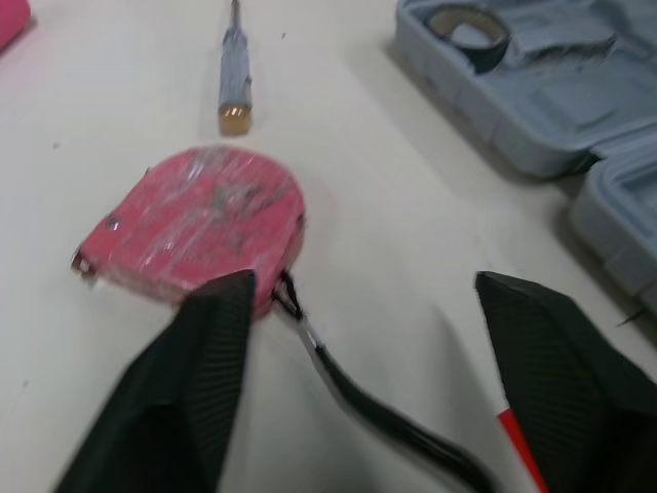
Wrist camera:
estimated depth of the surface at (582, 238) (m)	0.14
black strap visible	yep
